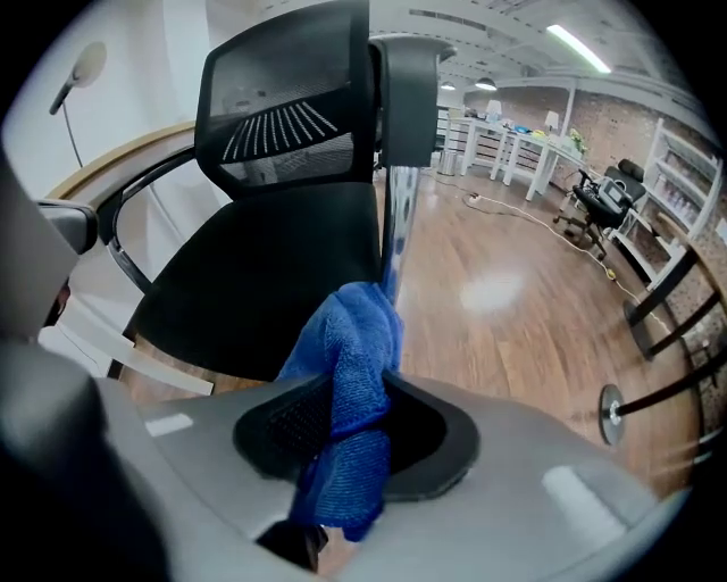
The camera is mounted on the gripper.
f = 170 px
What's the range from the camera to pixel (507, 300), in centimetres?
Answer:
~65.7 cm
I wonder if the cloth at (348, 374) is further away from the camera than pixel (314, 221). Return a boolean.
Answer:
false
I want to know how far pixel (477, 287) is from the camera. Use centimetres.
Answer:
~72.3 cm
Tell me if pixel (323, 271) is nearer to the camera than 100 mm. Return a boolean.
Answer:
false
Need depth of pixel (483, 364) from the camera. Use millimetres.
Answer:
~504 mm
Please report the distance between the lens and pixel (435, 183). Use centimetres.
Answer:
~164.0 cm
